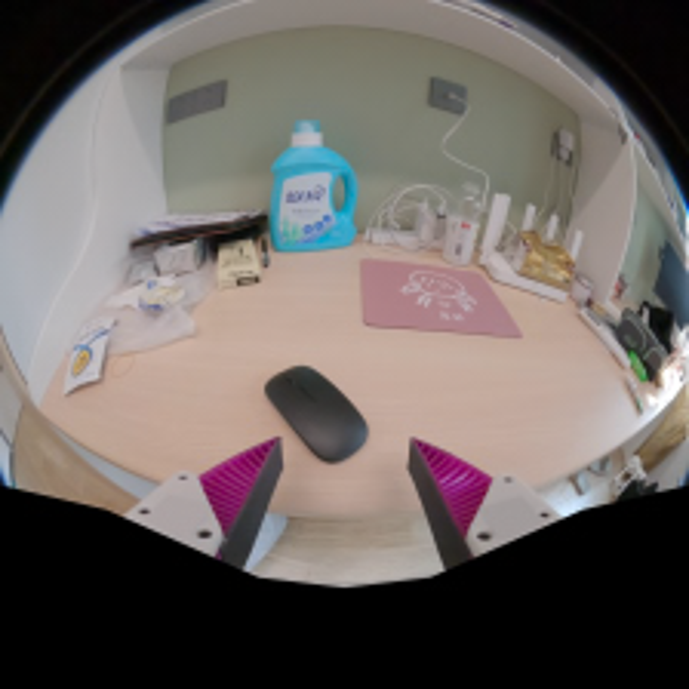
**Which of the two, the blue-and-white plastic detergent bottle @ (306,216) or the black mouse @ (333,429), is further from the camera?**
blue-and-white plastic detergent bottle

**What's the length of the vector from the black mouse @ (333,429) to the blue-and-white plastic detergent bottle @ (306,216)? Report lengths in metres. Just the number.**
0.411

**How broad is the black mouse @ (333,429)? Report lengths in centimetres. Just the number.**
5.0

